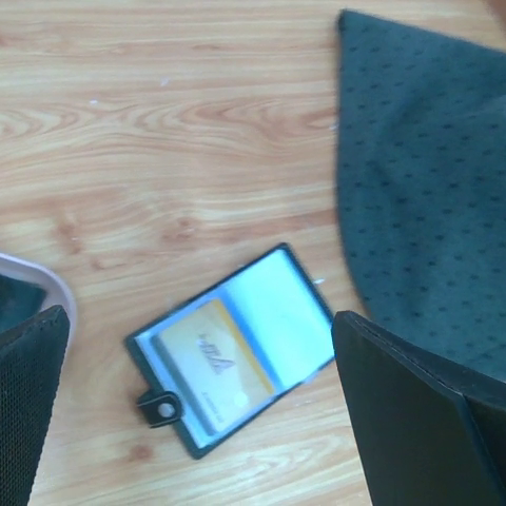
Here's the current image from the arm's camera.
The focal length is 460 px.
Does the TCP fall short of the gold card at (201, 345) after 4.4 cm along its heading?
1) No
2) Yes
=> 2) Yes
